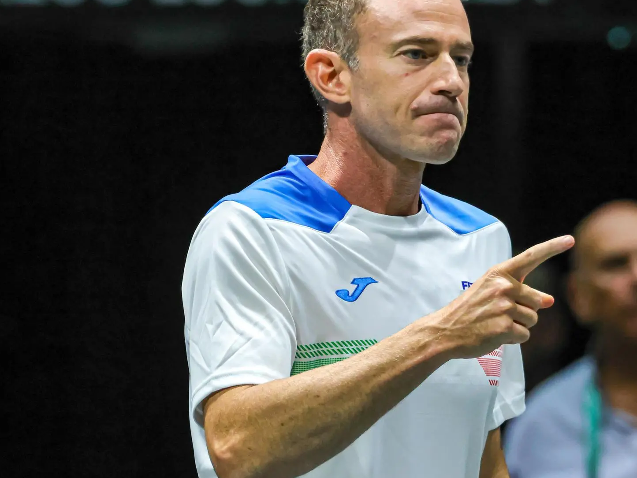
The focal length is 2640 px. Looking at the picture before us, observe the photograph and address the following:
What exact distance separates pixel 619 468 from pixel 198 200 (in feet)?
7.20

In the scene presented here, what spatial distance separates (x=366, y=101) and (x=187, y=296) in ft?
1.74

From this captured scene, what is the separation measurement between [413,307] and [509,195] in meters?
5.14

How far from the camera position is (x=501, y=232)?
5732 millimetres

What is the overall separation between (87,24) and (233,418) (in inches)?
211

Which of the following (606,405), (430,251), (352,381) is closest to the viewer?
(352,381)

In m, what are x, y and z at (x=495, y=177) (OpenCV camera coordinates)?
(0.68, -0.24, 10.19)

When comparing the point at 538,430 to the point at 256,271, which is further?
the point at 538,430

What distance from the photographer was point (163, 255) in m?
9.86

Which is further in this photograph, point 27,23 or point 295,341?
point 27,23

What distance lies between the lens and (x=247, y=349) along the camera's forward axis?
14.9ft

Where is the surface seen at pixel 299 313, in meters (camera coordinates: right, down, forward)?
(-0.03, 0.14, 4.82)

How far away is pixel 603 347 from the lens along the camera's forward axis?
354 inches

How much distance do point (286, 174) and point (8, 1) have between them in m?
4.52

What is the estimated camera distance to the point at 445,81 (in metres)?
5.01

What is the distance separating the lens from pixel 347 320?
488 centimetres

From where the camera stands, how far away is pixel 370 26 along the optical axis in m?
5.11

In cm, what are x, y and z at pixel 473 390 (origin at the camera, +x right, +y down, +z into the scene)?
(30, 29, 513)

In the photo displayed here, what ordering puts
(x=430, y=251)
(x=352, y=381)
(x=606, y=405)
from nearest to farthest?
1. (x=352, y=381)
2. (x=430, y=251)
3. (x=606, y=405)

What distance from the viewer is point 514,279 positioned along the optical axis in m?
4.61

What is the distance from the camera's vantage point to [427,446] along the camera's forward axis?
498 cm

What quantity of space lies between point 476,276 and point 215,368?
1019 millimetres

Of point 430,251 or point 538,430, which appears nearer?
point 430,251
